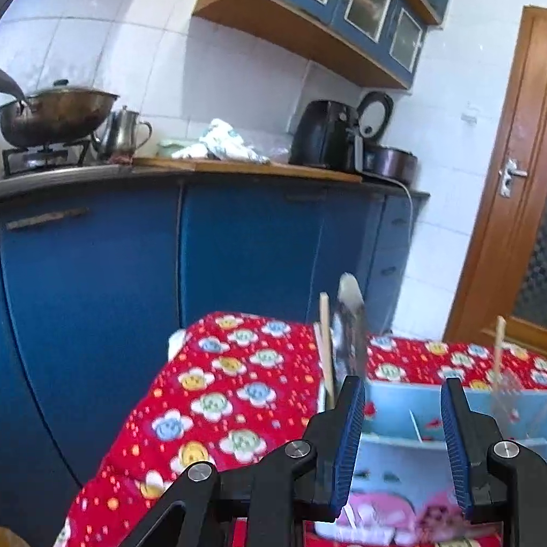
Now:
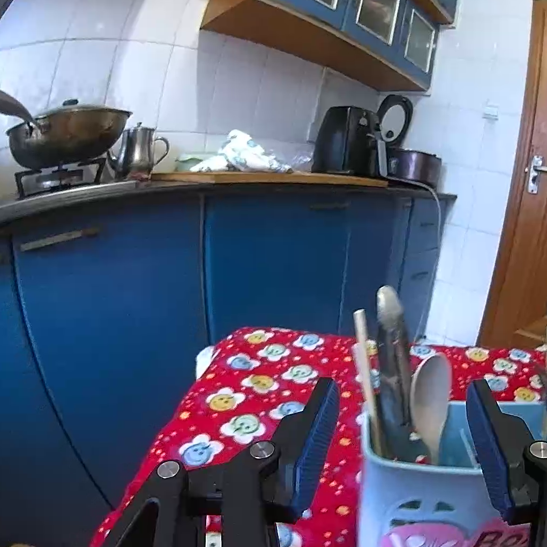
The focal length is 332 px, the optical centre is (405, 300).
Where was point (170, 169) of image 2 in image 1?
[151, 154]
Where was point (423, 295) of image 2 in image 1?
[391, 290]
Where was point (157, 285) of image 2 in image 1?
[134, 268]
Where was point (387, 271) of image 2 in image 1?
[356, 265]
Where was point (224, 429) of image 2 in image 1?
[195, 407]
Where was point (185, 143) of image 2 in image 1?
[167, 129]
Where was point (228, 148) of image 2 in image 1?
[209, 136]
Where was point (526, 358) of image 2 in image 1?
[484, 354]
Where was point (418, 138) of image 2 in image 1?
[396, 136]
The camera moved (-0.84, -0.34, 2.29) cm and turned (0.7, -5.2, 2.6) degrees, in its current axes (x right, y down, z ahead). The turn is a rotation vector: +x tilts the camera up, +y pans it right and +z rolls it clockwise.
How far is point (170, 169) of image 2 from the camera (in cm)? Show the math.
Match in image 1: (151, 154)
Lens distortion: too large to triangulate
Depth ≈ 79.2 cm
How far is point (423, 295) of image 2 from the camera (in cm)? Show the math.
Match in image 1: (391, 290)
Lens distortion: small
Without the rotation = (391, 290) rotated by (-0.7, 5.2, -2.6) degrees = (421, 294)
Disparity in x = 421 - 423 = -2 px, too small to triangulate
Depth ≈ 162.0 cm
